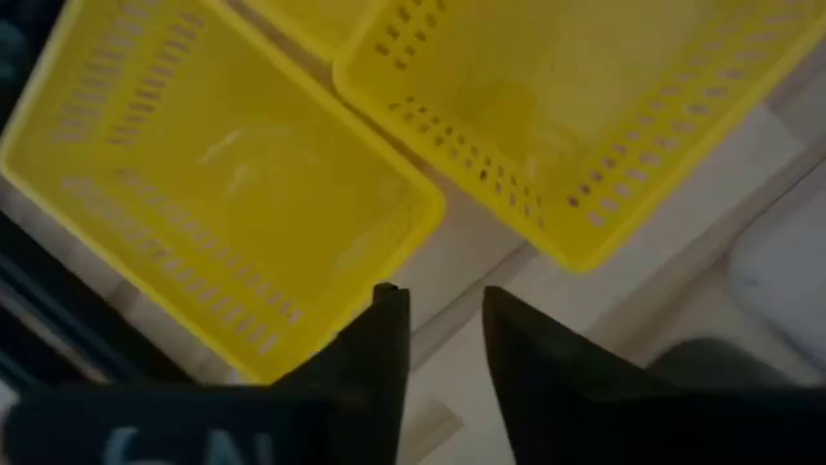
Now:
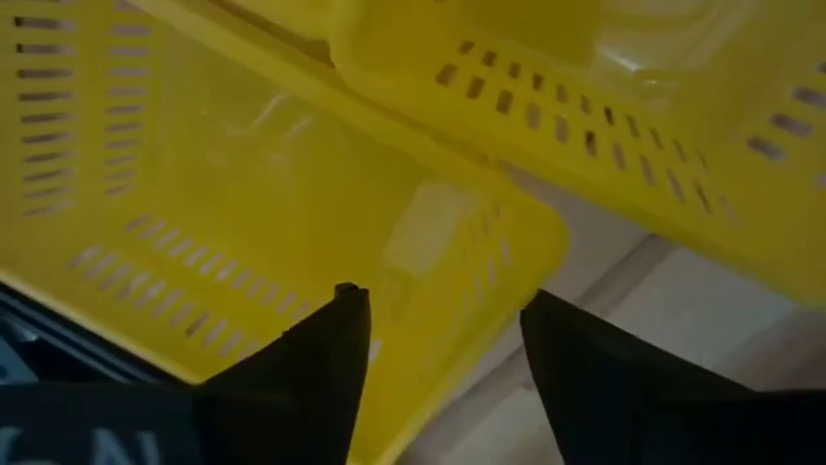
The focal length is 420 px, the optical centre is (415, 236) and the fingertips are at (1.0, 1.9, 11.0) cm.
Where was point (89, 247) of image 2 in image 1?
[83, 175]
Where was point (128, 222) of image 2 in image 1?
[117, 168]
